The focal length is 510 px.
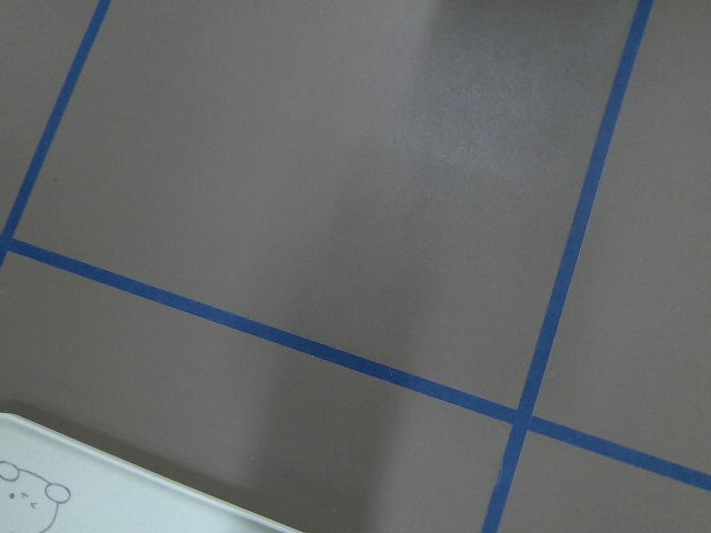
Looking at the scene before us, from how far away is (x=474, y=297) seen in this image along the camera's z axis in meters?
0.360

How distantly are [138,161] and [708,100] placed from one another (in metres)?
0.421

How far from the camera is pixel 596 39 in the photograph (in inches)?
14.86

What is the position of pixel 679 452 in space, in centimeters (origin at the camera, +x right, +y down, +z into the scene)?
(21.4, 12.4, 33.7)

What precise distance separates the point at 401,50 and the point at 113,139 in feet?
0.756

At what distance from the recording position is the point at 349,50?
15.37 inches

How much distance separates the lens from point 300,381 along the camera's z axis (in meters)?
0.361

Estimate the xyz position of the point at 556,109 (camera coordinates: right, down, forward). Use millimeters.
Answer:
(146, -113, 373)

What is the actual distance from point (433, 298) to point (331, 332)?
0.250 ft

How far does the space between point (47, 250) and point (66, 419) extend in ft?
0.413

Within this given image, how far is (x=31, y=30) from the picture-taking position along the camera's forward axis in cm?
41.2

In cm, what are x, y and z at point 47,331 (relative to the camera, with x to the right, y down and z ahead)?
(-22.8, 5.0, 37.8)

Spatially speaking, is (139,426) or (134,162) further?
(134,162)

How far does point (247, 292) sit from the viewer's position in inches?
14.62

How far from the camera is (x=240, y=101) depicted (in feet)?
1.283

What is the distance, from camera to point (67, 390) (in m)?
0.371

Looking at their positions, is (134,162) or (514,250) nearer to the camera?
(514,250)

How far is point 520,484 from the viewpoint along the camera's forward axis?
34.2 cm

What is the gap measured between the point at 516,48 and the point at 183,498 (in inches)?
15.78

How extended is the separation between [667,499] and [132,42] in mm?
508
